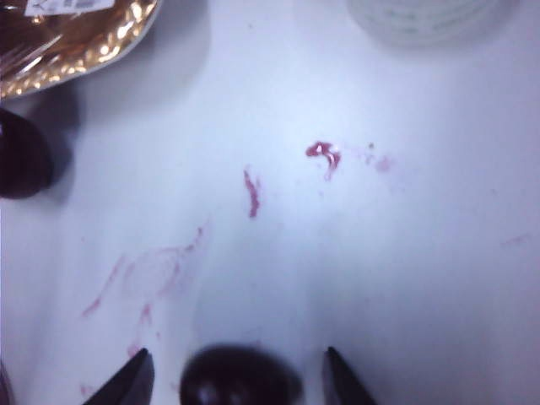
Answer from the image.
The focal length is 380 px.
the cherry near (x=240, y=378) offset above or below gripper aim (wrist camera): down: 4 millimetres
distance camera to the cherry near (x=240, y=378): 94 millimetres
